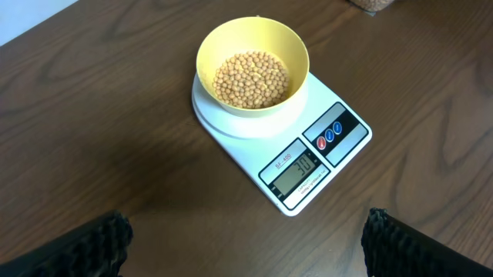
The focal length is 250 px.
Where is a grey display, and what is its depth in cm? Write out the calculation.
Position in the image: (302, 166)
Endpoints: (278, 189), (310, 160)
Span in the image = sqrt((310 - 278)^2 + (189 - 160)^2) = 43 px
Physical span: about 5.1 cm
Depth = focal length * physical span / span in the image = 250 * 5.1 / 43 = 29.7 cm
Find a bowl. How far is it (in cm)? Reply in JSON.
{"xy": [247, 34], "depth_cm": 29.5}
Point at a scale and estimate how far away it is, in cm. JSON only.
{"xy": [293, 146], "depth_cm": 29.3}
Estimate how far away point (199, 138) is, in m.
0.320
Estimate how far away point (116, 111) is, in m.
0.335
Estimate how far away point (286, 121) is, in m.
0.293
